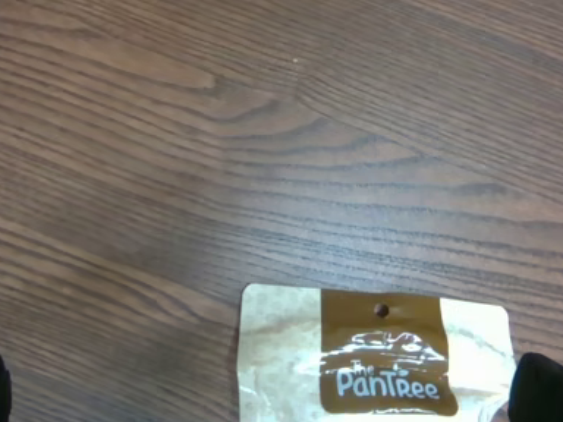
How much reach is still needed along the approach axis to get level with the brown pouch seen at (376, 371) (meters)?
Around 0.114 meters.
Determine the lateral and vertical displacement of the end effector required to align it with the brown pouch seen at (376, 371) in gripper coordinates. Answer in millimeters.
Right 65 millimeters; down 110 millimeters.
